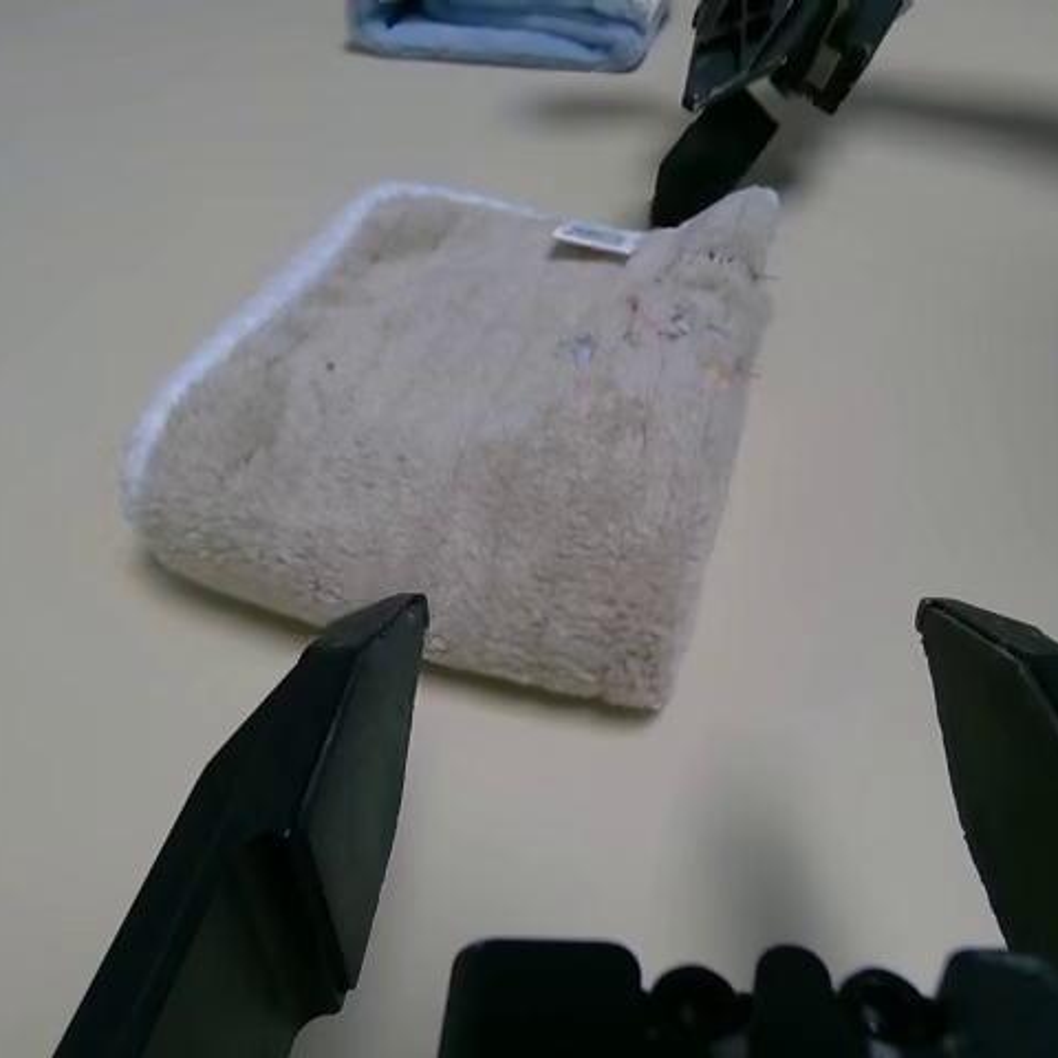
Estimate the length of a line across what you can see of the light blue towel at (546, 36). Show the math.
True size ≈ 17.4 cm
Edge pixels: (351, 36), (655, 36)
Size in the image = 655 − 351 = 304 px
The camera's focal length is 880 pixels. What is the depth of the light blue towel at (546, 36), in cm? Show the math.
Distance from the camera = focal length × true size / size in the image = 880 × 17.4 / 304 = 50.4 cm
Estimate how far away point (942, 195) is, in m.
0.407
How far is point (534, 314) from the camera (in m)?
0.273
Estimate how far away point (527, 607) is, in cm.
20.8
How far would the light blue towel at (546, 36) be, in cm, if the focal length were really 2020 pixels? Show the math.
Distance from the camera = focal length × true size / size in the image = 2020 × 17.4 / 304 = 115.6 cm
